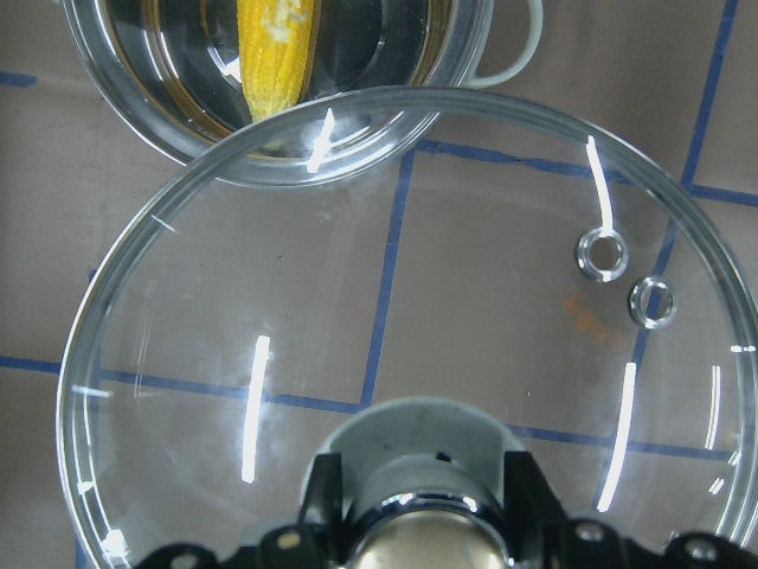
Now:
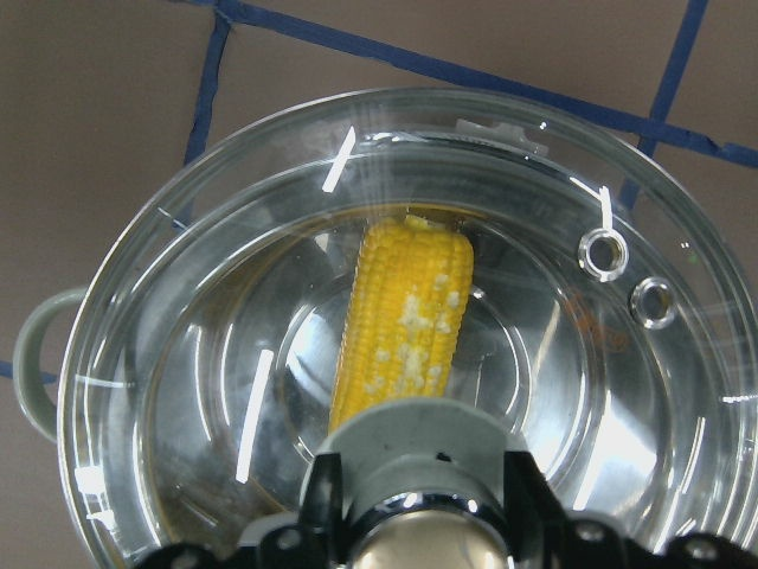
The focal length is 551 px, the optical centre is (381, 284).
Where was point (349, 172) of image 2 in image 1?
out of view
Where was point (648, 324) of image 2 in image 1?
moved
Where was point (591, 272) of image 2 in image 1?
moved
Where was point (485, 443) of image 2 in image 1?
moved
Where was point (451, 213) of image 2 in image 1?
out of view
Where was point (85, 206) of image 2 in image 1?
out of view
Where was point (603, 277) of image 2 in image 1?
moved
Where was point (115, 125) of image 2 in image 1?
out of view
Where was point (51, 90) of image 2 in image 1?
out of view
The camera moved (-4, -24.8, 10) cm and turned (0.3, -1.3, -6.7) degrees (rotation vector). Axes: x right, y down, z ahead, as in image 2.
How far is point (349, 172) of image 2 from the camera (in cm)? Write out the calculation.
In image 1: out of view, so can't triangulate
Estimated depth ≈ 19.2 cm
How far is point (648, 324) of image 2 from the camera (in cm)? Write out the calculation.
In image 1: it moved, so can't triangulate
Estimated depth ≈ 20.6 cm
